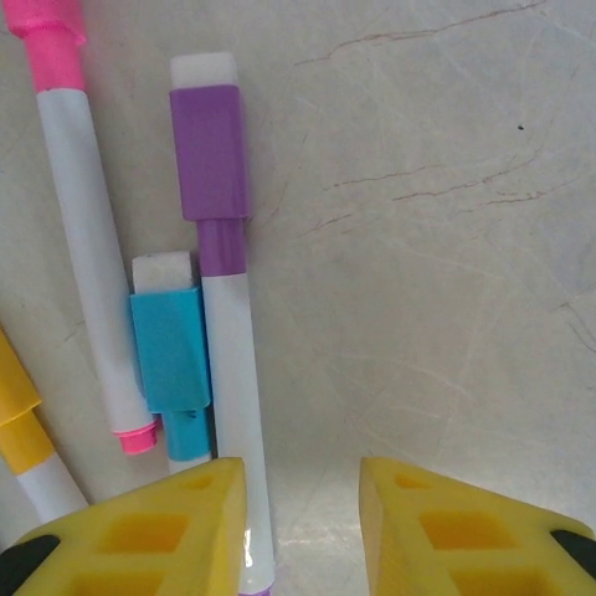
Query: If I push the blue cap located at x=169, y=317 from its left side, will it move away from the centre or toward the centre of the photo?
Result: Toward the centre.
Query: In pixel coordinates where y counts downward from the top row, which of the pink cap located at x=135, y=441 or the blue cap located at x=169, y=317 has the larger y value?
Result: The pink cap.
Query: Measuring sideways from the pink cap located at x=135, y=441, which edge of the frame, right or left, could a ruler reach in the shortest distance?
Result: Left.
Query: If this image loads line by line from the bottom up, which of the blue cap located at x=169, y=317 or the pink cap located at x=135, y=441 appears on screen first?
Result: The pink cap.
